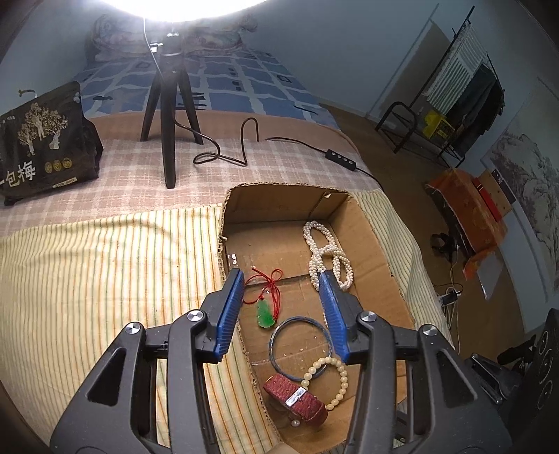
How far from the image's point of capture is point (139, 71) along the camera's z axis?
18.80 inches

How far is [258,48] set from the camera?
111.3cm

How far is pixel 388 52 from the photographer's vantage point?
123.8 cm

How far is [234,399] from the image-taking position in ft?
0.480

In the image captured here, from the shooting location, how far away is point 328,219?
30.5 cm

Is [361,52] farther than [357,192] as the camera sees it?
Yes

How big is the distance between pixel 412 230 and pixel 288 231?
40.01 inches

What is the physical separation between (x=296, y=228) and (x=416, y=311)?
244mm

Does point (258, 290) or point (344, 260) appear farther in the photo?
point (344, 260)

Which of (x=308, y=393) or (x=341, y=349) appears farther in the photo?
(x=308, y=393)

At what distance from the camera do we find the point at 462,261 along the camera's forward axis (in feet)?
3.443

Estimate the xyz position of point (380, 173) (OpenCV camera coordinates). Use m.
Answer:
(0.637, -0.296, 1.238)

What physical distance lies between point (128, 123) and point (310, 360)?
47.8cm

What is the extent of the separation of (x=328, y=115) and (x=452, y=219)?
127.1 cm

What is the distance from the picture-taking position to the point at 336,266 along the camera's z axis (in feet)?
0.848

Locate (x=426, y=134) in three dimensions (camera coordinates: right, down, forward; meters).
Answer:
(1.392, -0.814, 1.582)

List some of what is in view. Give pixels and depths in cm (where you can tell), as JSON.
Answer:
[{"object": "black tripod", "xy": [167, 139], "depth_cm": 23.8}, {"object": "cream bead bracelet", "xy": [344, 380]}, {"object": "white pearl necklace", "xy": [328, 251]}, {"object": "shallow cardboard box", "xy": [285, 189], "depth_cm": 24.0}, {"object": "red watch strap", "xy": [293, 396], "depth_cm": 11.9}, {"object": "black printed bag", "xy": [42, 139]}]

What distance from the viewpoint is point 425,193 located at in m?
1.351
